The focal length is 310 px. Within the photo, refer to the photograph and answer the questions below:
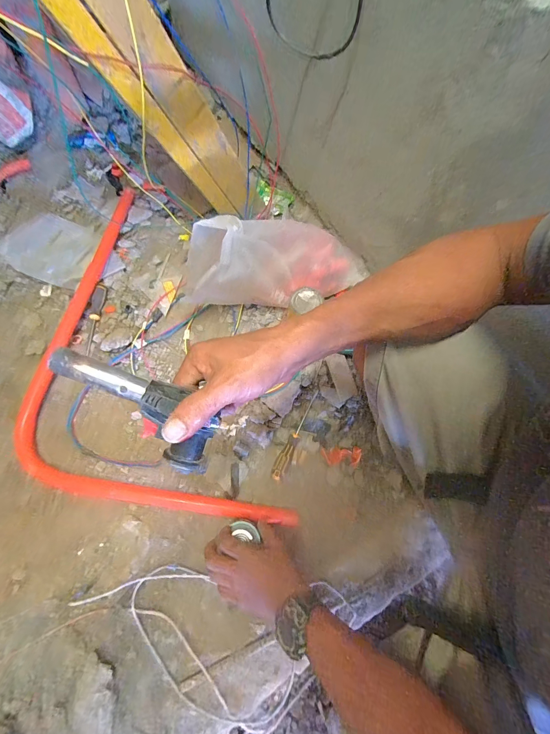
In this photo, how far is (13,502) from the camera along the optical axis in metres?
0.611

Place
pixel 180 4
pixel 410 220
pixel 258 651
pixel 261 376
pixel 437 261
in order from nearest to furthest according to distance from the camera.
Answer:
pixel 261 376
pixel 437 261
pixel 258 651
pixel 410 220
pixel 180 4

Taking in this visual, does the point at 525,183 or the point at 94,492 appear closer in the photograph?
the point at 525,183

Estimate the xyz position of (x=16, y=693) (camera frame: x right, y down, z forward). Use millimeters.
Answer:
(-402, 507, 485)

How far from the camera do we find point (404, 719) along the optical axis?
0.273 metres

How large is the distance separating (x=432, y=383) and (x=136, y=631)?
0.656 metres

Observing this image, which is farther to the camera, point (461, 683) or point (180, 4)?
point (180, 4)

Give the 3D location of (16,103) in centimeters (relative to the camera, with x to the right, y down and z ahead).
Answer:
(-78.3, -79.8, 94.6)

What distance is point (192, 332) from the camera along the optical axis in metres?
0.805

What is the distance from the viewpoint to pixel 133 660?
533 millimetres

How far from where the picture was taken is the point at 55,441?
26.93 inches

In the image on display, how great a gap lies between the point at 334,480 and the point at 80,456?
55.7 centimetres

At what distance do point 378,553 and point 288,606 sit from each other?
296 mm

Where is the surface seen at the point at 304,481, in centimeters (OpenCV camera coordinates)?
(6.4, 25.2, 68.9)

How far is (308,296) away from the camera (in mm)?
727

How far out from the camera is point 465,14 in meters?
0.377

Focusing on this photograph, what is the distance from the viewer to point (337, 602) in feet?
1.845

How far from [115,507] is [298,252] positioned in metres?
0.680

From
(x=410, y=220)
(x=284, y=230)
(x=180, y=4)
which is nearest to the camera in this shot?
(x=410, y=220)

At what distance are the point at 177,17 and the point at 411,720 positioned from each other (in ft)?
5.513

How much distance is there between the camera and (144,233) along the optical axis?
947 millimetres

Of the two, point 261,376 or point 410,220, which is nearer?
point 261,376

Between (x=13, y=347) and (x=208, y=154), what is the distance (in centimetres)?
65.7
